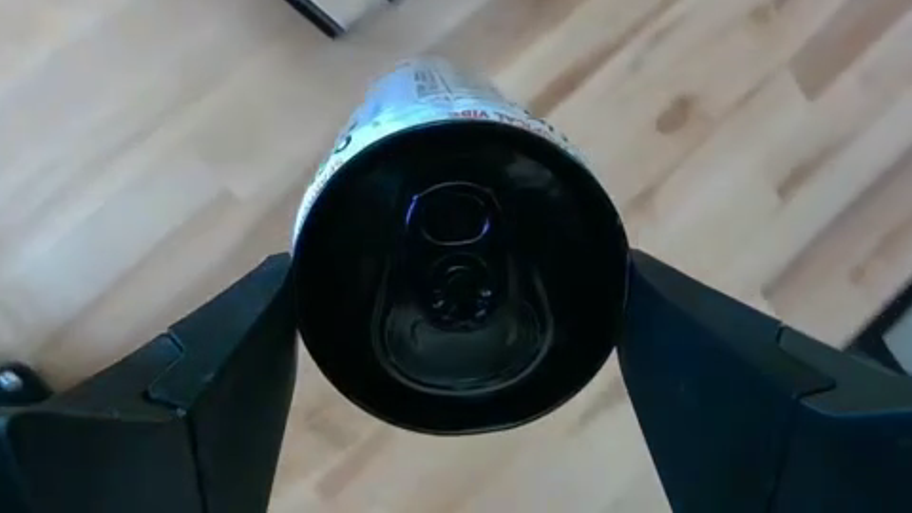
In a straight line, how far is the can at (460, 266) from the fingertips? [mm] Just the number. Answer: 11
